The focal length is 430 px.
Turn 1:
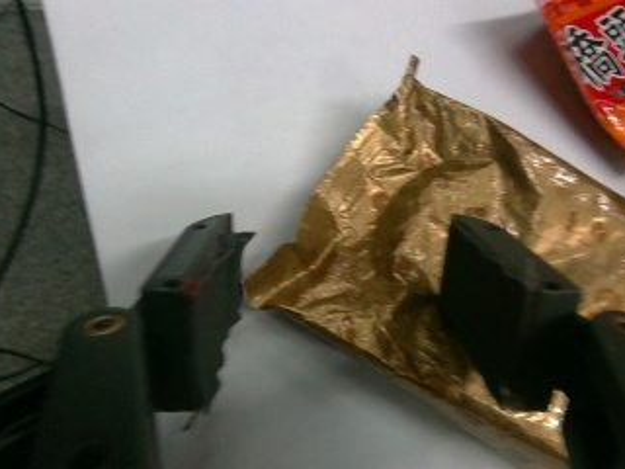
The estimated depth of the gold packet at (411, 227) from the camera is ten centimetres.
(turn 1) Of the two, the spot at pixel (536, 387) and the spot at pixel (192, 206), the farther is the spot at pixel (192, 206).
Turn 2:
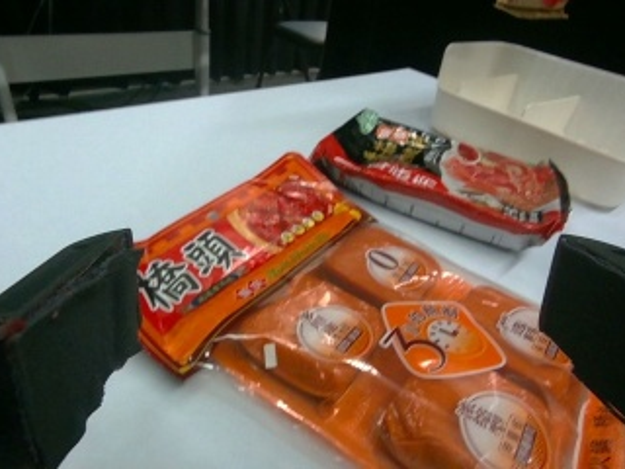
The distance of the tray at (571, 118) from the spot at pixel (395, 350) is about forty-four centimetres.
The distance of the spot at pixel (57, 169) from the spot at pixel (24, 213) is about six centimetres.
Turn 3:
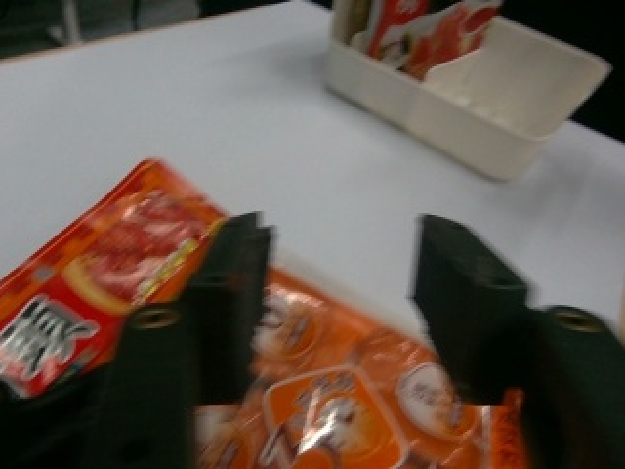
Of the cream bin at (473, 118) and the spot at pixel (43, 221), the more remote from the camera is the cream bin at (473, 118).
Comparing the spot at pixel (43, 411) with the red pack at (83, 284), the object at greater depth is the red pack at (83, 284).
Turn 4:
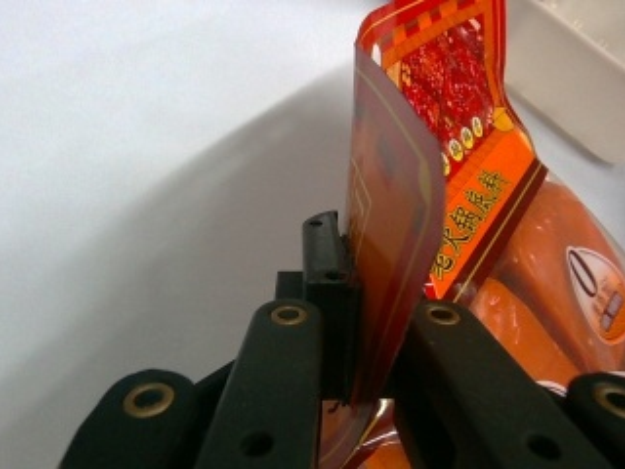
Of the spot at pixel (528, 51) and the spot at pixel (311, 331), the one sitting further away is the spot at pixel (528, 51).
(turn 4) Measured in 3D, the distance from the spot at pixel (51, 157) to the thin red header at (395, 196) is thirteen centimetres.
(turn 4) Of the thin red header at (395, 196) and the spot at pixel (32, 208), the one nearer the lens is the thin red header at (395, 196).
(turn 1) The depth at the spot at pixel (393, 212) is ten centimetres.
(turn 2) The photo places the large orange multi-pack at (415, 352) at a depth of twenty centimetres.
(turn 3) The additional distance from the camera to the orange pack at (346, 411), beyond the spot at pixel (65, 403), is twelve centimetres.
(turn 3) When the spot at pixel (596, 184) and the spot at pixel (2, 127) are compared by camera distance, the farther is the spot at pixel (596, 184).
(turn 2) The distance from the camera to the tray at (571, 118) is fifty centimetres.
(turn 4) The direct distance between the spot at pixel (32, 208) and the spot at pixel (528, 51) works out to twenty-seven centimetres.
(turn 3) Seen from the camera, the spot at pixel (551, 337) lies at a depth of seven centimetres.
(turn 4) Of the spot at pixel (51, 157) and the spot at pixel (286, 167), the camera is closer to the spot at pixel (51, 157).
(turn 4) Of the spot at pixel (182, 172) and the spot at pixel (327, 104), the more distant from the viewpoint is the spot at pixel (327, 104).
